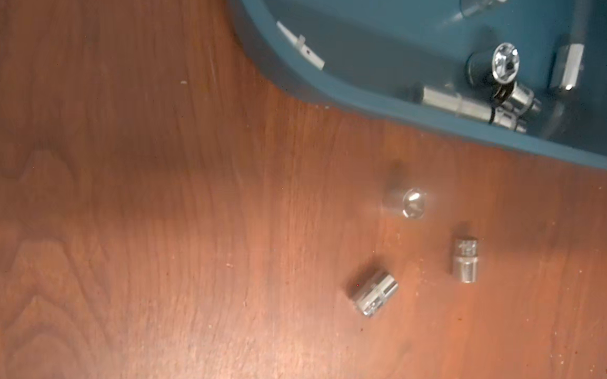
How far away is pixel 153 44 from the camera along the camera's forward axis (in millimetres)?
168

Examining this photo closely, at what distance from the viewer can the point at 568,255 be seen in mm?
253

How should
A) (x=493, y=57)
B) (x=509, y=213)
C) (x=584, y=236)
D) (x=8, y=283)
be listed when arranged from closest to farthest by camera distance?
(x=8, y=283) < (x=493, y=57) < (x=509, y=213) < (x=584, y=236)

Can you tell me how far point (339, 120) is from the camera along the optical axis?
193 mm

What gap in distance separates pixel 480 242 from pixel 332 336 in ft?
0.387

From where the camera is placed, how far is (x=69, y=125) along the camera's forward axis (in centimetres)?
16.1

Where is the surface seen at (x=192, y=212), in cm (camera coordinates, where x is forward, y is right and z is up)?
(17.5, -5.1, -1.1)

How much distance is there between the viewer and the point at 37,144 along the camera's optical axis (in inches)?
6.21

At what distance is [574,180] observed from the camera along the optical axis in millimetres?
249

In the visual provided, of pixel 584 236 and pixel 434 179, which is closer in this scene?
pixel 434 179

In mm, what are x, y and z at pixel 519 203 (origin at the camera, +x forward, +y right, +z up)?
(234, 153, -9)

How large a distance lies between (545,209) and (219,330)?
0.774ft

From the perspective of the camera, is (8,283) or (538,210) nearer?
(8,283)

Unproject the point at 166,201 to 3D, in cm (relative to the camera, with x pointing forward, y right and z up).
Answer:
(17.2, -6.1, -0.6)

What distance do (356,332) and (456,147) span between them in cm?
12.4

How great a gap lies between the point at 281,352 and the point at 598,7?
291 mm

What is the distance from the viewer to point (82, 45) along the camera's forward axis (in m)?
0.161

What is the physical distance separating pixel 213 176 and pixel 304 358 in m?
0.106

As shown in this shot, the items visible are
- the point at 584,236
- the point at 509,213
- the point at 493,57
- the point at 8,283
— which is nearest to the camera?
the point at 8,283

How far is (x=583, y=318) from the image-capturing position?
0.264m

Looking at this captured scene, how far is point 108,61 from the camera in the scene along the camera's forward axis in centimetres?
16.3

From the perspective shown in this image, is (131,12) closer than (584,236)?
Yes

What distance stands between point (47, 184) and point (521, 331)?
302 millimetres
